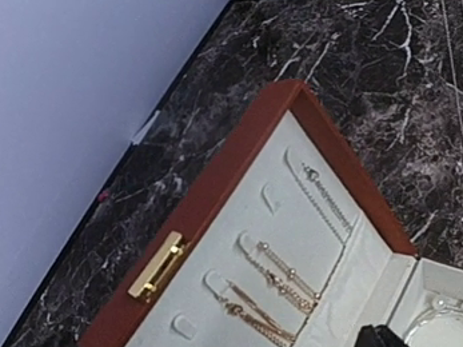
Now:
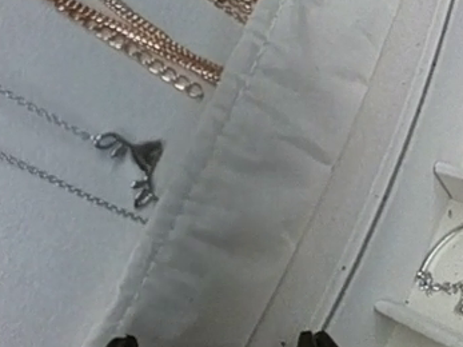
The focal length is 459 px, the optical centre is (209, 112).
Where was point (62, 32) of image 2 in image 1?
[243, 329]
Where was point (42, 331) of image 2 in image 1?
out of view
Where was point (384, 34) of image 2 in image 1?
[362, 308]
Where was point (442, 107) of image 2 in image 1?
out of view
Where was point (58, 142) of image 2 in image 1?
out of view
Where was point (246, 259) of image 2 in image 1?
out of view
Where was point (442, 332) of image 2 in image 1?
out of view
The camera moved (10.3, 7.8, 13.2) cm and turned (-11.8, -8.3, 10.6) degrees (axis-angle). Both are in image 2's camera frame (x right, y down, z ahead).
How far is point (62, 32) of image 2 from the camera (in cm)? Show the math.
In image 1: (243, 329)
Lens distortion: too large to triangulate
Depth by eye ≈ 10.2 cm
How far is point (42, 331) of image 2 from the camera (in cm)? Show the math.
In image 1: out of view, so can't triangulate
Depth by eye ≈ 10.3 cm
